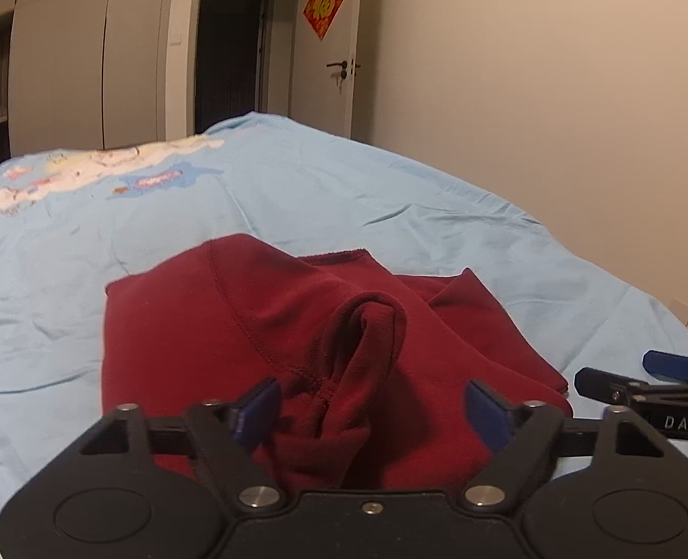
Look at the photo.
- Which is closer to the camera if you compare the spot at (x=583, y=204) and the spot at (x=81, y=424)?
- the spot at (x=81, y=424)
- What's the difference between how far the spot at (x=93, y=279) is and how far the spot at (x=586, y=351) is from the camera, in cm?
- 8.6 centimetres
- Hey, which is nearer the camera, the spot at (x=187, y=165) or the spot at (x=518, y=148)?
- the spot at (x=187, y=165)
